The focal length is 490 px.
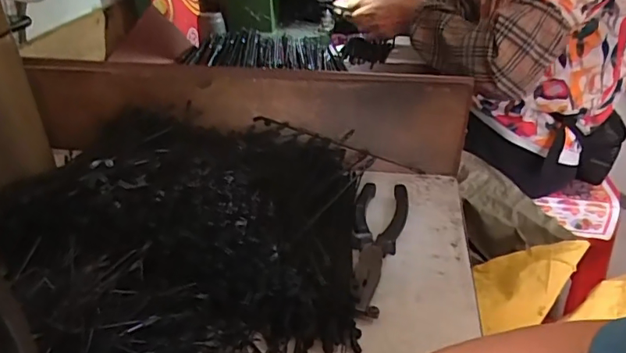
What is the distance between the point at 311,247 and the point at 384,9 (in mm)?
569

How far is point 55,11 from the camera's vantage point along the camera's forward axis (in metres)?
0.761

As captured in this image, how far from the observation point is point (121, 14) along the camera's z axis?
0.865 m

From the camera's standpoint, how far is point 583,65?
821 millimetres

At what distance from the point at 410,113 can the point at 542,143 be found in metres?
0.480

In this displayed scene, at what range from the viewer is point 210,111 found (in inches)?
22.64

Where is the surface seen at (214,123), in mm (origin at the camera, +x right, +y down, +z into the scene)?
(-116, -63, 583)

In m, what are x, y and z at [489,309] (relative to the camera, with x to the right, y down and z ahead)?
(0.225, 0.170, 0.632)

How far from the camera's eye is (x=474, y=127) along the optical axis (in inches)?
36.69

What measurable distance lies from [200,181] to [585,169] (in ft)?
2.736

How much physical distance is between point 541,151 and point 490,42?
26.5cm

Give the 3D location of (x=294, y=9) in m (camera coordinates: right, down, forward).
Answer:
(-0.043, -0.390, 1.156)

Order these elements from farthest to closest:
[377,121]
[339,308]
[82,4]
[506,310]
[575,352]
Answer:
[82,4] > [506,310] > [377,121] > [339,308] > [575,352]

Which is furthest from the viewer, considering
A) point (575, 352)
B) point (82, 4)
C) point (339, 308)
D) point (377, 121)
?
point (82, 4)

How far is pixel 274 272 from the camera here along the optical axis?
0.390 meters

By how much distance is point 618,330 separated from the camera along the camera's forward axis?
11.04 inches

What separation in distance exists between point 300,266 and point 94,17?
624 mm

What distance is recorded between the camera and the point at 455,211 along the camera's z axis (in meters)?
0.520

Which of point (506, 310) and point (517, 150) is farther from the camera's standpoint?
point (517, 150)

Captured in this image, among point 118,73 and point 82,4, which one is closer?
point 118,73

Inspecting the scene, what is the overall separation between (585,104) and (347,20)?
0.460 meters

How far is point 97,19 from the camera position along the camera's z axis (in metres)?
0.810

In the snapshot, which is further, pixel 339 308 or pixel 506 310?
pixel 506 310
